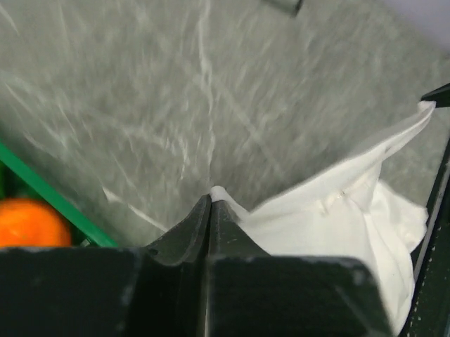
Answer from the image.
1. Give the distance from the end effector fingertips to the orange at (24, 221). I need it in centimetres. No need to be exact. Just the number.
21
